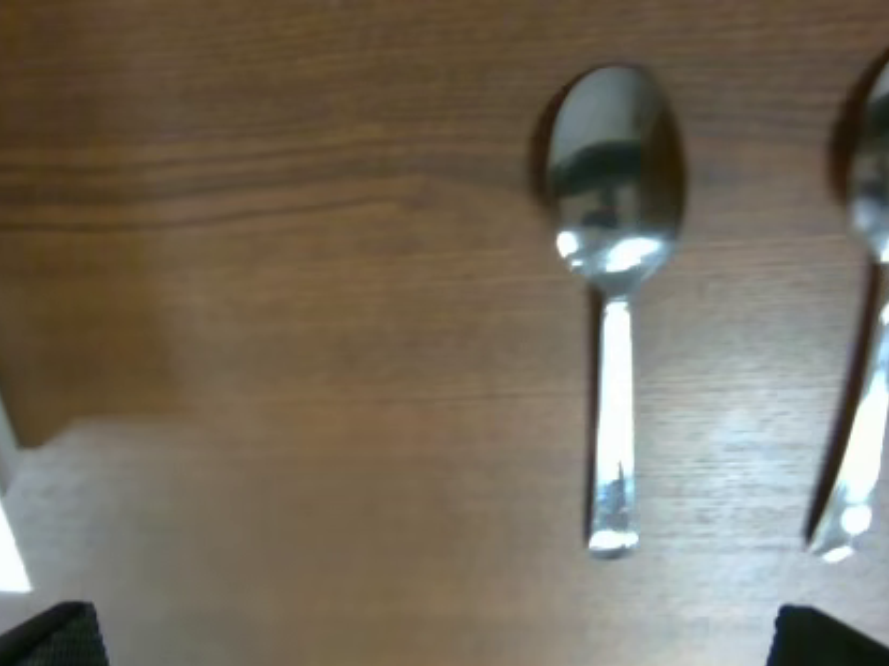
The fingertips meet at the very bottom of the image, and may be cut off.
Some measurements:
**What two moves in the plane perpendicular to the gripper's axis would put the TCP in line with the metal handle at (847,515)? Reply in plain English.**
Go 163 mm to the right and 88 mm down.

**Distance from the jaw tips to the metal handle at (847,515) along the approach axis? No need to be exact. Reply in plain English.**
Around 154 mm to go.

